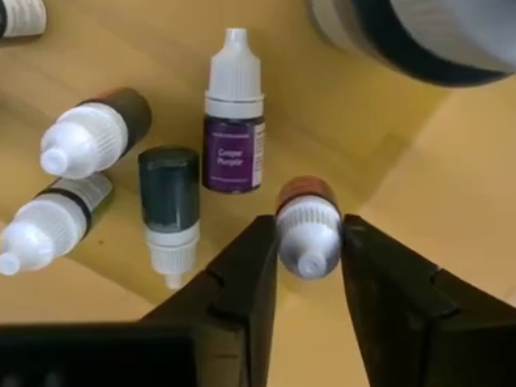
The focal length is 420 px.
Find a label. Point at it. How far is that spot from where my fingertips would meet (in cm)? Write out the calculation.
Where the fingertips would meet: at (311, 232), depth ~ 10.9 cm
Label: at (234, 137), depth ~ 12.4 cm
Forward = object depth - fingertip depth = 12.4 - 10.9 = 1.5 cm
Right of the fingertips ~ -2.1 cm
Down from the fingertips ~ -2.5 cm
Distance = sqrt(forward**2 + right**2 + down**2) = sqrt(1.5**2 + (-2.1)**2 + (-2.5)**2) = 3.6 cm
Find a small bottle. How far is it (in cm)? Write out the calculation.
Position in the image: (96, 132)
Opposite edges: (76, 107), (113, 163)
Span in the image = sqrt((113 - 76)**2 + (163 - 107)**2) = 67 px
Physical span ~ 1.8 cm
Distance from the camera = focal length * physical span / span in the image = 420 * 1.8 / 67 = 11.3 cm
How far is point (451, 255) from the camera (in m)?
0.151
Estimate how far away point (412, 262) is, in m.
0.077
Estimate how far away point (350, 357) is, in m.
0.166
